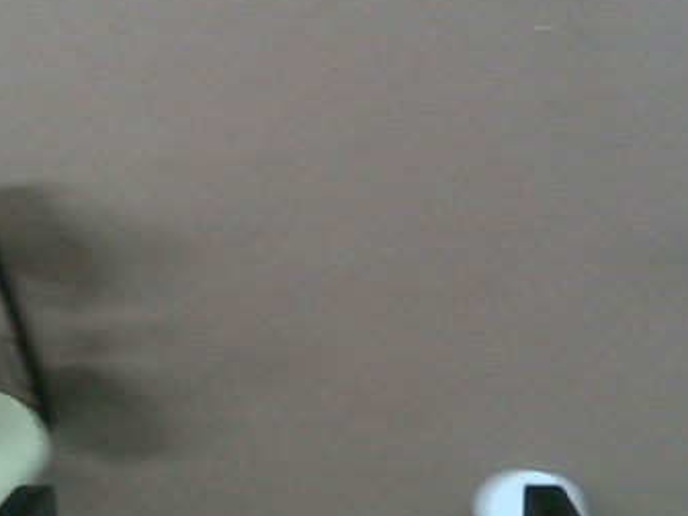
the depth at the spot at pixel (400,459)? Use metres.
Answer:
Close to 0.620 metres.
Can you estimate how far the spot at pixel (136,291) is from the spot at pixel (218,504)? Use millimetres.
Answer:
191 millimetres
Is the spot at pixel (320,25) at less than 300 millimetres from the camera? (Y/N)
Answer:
N
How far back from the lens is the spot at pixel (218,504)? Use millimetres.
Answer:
637 millimetres from the camera.
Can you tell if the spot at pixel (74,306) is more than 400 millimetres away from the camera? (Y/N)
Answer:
Y
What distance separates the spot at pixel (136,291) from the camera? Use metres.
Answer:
Approximately 0.575 metres.
